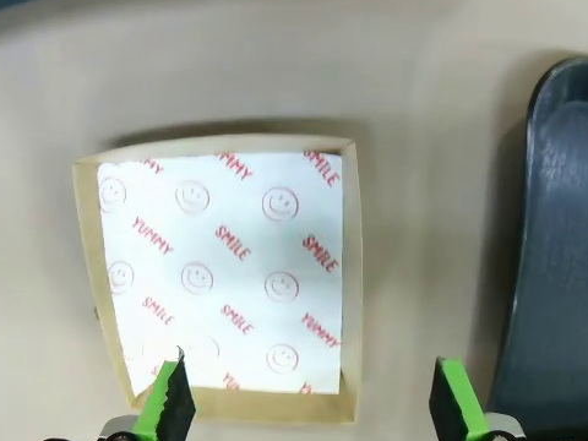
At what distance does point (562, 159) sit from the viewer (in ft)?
0.614

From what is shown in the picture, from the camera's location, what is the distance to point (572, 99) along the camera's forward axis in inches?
6.97

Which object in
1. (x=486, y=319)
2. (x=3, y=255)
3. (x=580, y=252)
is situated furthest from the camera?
(x=3, y=255)

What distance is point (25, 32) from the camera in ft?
0.671

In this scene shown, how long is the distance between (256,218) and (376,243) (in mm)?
60

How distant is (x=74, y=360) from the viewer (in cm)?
26.6

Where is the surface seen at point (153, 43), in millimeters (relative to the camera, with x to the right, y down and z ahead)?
(-69, -88, 200)

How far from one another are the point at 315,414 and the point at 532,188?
160 millimetres

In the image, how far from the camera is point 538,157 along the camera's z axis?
0.189 meters

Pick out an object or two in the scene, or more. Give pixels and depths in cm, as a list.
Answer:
- empty box (226, 276): 22.8 cm

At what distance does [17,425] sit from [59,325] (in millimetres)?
143

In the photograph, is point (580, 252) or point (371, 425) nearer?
point (580, 252)

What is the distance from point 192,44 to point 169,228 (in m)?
0.093

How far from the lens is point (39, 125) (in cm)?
22.0

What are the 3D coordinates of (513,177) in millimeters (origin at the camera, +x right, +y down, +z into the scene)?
(106, -22, 197)

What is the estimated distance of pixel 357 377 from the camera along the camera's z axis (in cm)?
22.2

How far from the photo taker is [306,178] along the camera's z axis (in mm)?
206

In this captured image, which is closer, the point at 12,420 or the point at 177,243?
the point at 177,243
